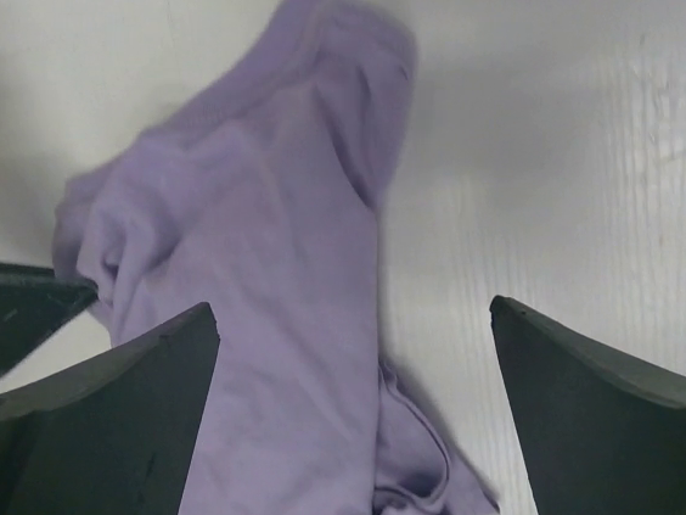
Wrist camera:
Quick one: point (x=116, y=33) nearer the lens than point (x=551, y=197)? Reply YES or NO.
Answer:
NO
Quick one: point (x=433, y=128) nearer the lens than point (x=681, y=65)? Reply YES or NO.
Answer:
NO
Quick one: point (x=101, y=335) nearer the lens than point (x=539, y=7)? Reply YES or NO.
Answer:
NO
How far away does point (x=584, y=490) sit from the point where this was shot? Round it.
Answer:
Along the camera's viewing axis, point (x=584, y=490) is 9 centimetres out.
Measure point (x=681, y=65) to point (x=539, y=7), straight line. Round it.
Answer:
As the crow flies, point (x=681, y=65) to point (x=539, y=7) is 6 centimetres.
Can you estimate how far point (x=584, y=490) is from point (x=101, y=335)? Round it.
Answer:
As the crow flies, point (x=101, y=335) to point (x=584, y=490) is 35 centimetres.
